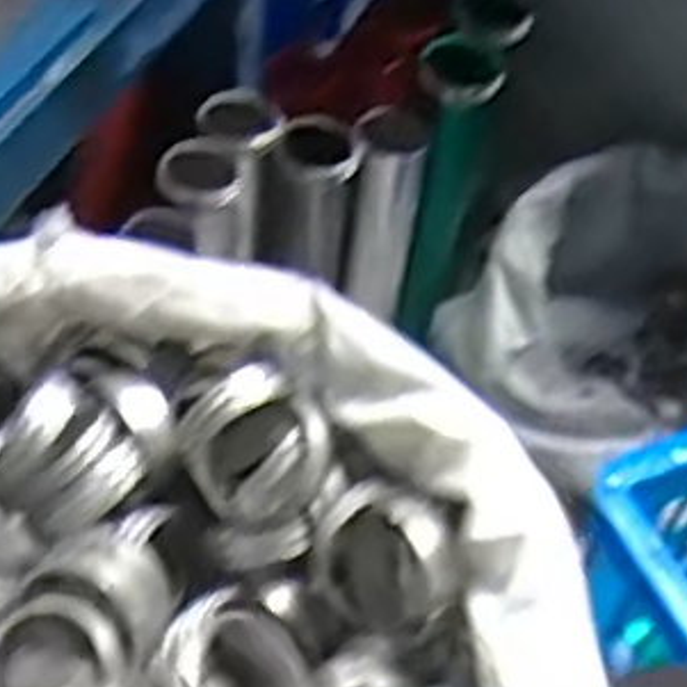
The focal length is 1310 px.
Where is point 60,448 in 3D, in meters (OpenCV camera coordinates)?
(-0.119, 0.044, 0.549)

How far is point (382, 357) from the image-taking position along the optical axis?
21.61 inches

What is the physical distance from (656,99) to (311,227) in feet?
1.647

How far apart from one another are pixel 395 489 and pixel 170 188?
400 mm

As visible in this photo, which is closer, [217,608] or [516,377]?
[217,608]

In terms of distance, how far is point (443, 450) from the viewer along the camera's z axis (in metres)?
0.523

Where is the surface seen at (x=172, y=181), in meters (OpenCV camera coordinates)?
(-0.114, -0.108, 0.869)

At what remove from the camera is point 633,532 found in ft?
2.288

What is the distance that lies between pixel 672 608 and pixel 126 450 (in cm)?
30.3

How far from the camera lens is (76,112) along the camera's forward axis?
29.58 inches

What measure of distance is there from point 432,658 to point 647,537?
198 millimetres

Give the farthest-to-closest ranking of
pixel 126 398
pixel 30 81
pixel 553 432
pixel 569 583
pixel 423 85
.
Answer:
pixel 553 432, pixel 423 85, pixel 30 81, pixel 126 398, pixel 569 583

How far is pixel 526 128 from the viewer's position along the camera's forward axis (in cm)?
137.2

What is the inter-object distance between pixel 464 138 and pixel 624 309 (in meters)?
0.343

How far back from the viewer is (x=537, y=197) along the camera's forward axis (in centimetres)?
116.5

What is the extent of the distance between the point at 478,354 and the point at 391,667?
64.6 centimetres

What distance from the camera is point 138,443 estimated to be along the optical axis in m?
0.557

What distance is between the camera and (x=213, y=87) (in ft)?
3.087

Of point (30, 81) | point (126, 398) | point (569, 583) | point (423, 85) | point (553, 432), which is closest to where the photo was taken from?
point (569, 583)

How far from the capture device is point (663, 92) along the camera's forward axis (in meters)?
1.284

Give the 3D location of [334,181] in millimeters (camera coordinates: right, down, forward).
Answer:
(-7, -115, 926)

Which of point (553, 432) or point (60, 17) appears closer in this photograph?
point (60, 17)

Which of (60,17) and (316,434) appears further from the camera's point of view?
(60,17)
